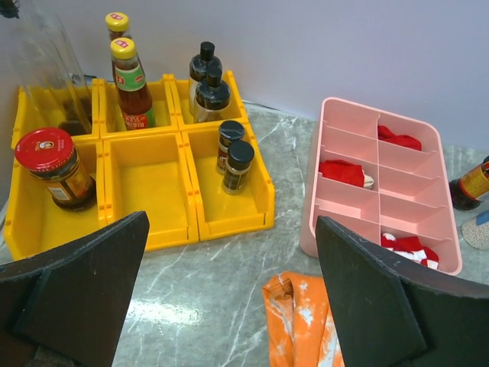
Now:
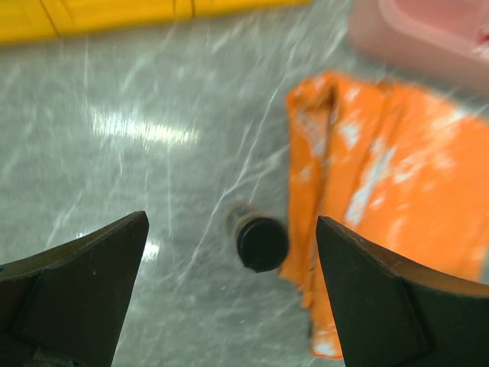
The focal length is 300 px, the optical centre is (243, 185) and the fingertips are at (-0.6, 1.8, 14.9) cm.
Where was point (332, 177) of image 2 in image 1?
[298, 350]
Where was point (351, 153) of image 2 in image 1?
[310, 330]
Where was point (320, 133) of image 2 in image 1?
[288, 314]
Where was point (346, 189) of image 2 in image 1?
[311, 359]
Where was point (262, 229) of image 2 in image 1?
out of view
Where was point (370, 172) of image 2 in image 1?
[329, 343]
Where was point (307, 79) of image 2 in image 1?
[275, 275]
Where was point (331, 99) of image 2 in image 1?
[291, 289]
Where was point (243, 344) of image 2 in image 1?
out of view
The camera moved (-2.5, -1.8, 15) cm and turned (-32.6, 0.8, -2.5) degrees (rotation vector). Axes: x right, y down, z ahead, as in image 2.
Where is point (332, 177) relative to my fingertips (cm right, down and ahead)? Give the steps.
In image 1: (298, 350)
Lens distortion: small
Corrected for the turn = (298, 350) rotated by (32.6, -0.8, 2.5) degrees = (284, 167)
Parallax in x = 284 - 332 = -48 px
Pixels from centre = 284 - 243 = 41 px
Depth = (focal length * move right - pixels from centre * move ahead) / parallax = (300 * (-2.5) - 41 * 15) / (-48) = (-750 - 615) / (-48) = -1365 / (-48) = 28.4 cm
Right of the camera = (x - centre x) * depth / focal length = (332 - 243) * 28.4 / 300 = 8.4 cm
Down from the camera = (y - centre y) * depth / focal length = (177 - 185) * 28.4 / 300 = -0.8 cm
From the fingertips = (right, down, depth) - fingertips = (8.4, -0.8, 28.4) - (-0.6, 1.8, 14.9) = (9.0, -2.6, 13.5) cm
Would the fingertips close on that exact spot? no
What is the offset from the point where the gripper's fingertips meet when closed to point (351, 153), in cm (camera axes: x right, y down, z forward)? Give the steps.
In image 1: (310, 330)
Lens distortion: small
Corrected for the turn = (310, 330) rotated by (32.6, -0.8, 2.5) degrees = (297, 151)
Parallax in x = 297 - 351 = -54 px
Pixels from centre = 297 - 243 = 54 px
Depth = (focal length * move right - pixels from centre * move ahead) / parallax = (300 * (-2.5) - 54 * 15) / (-54) = (-750 - 810) / (-54) = -1560 / (-54) = 28.9 cm
Right of the camera = (x - centre x) * depth / focal length = (351 - 243) * 28.9 / 300 = 10.4 cm
Down from the camera = (y - centre y) * depth / focal length = (153 - 185) * 28.9 / 300 = -3.1 cm
From the fingertips = (right, down, depth) - fingertips = (10.4, -3.1, 28.9) - (-0.6, 1.8, 14.9) = (11.0, -4.9, 14.0) cm
Would the fingertips close on that exact spot? no
